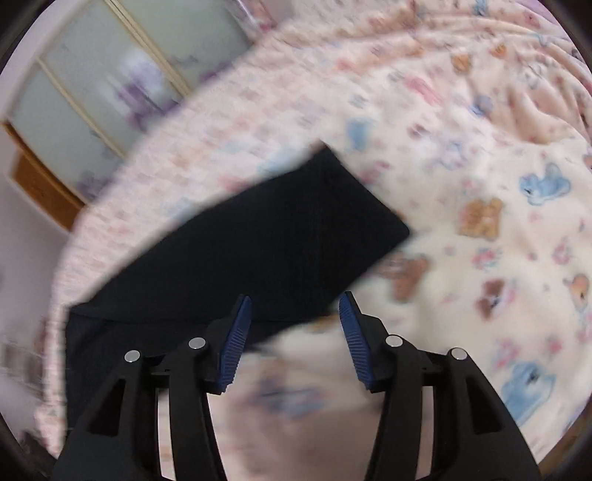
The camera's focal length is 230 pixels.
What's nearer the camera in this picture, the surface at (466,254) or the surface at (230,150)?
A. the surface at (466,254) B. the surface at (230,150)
A
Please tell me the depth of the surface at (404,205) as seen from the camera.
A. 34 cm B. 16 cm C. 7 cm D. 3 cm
B
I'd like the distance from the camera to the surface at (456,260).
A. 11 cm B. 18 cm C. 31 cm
A
